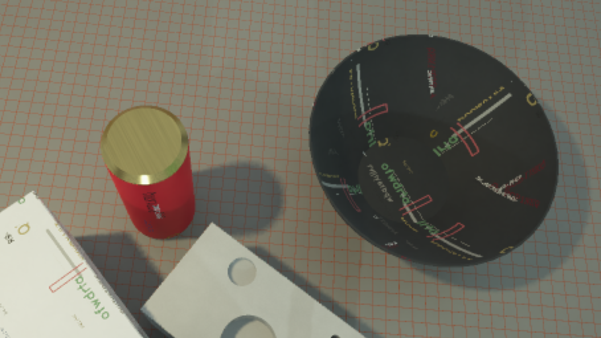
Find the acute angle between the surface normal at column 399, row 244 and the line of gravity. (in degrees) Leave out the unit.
55
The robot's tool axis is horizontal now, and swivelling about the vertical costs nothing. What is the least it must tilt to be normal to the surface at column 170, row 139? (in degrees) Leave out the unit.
90
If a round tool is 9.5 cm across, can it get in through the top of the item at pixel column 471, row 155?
Yes
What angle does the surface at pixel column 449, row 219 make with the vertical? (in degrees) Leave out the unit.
42
